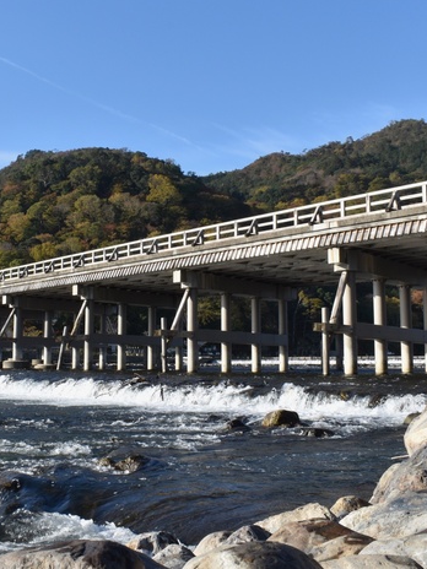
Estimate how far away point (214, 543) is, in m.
6.422
